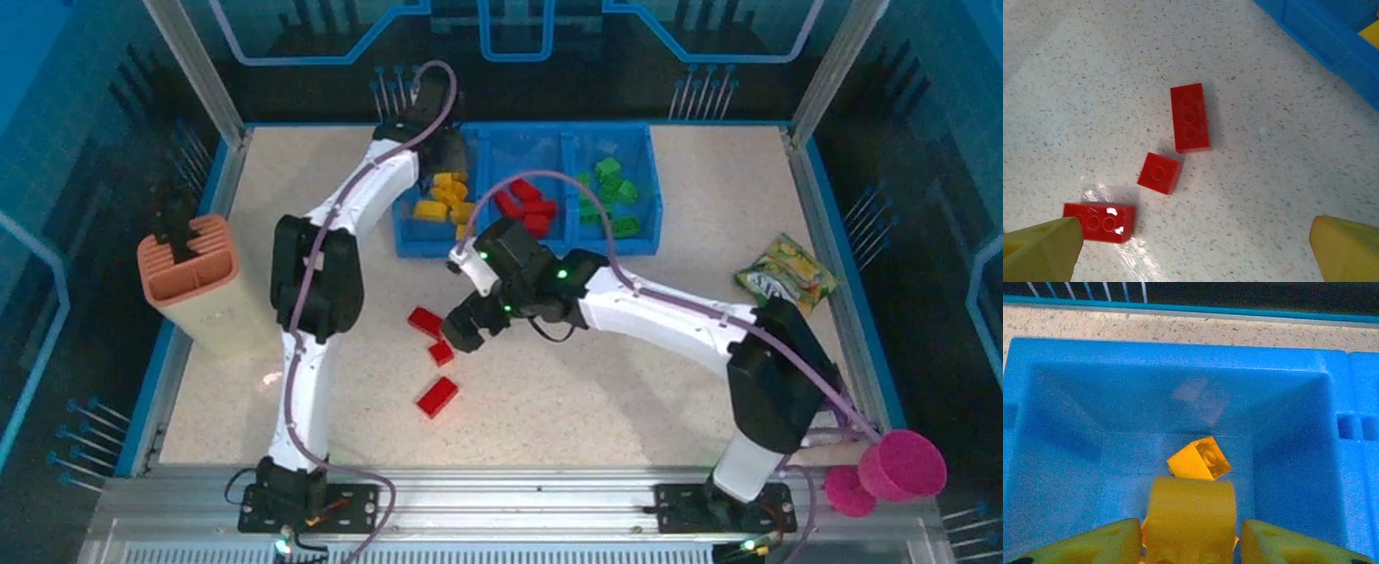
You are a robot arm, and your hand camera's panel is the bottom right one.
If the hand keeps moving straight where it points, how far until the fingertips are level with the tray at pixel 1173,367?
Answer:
4.6 centimeters.
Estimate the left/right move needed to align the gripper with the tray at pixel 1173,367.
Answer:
Left: 0.8 centimeters.
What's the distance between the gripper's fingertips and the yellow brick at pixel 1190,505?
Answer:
1.2 centimeters.
